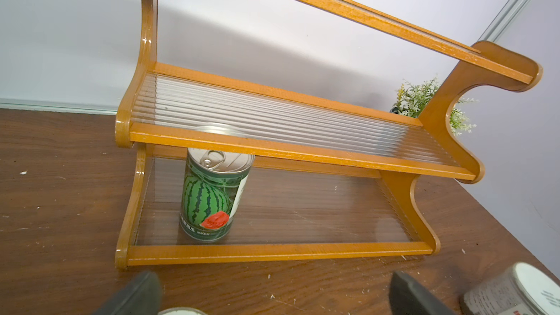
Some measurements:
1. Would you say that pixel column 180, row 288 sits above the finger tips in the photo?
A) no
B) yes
A
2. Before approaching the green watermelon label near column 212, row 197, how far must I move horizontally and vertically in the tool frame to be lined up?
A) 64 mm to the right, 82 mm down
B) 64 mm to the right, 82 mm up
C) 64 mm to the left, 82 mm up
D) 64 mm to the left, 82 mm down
D
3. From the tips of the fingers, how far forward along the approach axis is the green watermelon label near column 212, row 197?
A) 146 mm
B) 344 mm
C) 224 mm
A
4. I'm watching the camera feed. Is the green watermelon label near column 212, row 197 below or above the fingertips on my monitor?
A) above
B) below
A
